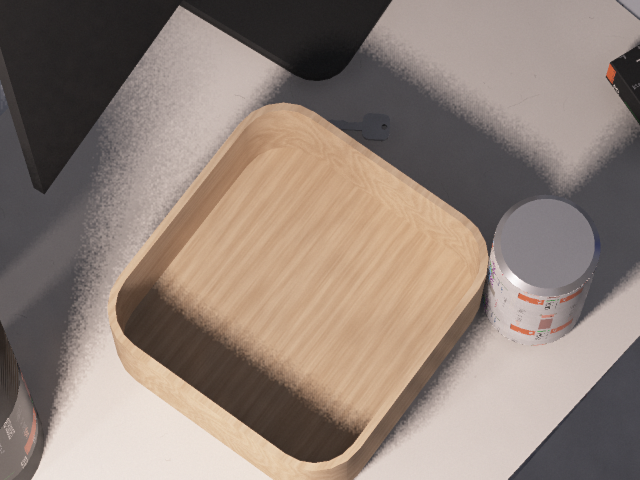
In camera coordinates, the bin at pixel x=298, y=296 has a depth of 1.78 metres.
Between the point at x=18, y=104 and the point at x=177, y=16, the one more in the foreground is the point at x=18, y=104.
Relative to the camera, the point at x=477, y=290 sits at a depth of 1.70 metres.
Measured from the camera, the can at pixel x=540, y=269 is 1.66 metres away.
